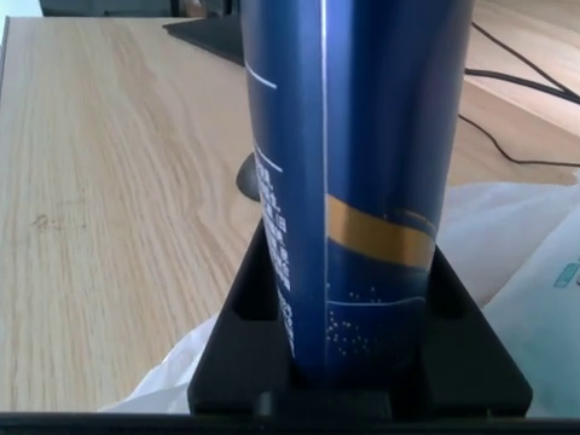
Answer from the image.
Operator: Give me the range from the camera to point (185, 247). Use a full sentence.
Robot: Point (185, 247) is at a depth of 23.8 cm.
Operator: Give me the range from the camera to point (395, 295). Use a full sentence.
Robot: Point (395, 295) is at a depth of 6.2 cm.
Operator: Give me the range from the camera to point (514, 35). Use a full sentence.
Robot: Point (514, 35) is at a depth of 39.8 cm.
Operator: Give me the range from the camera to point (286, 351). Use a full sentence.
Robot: Point (286, 351) is at a depth of 7.4 cm.
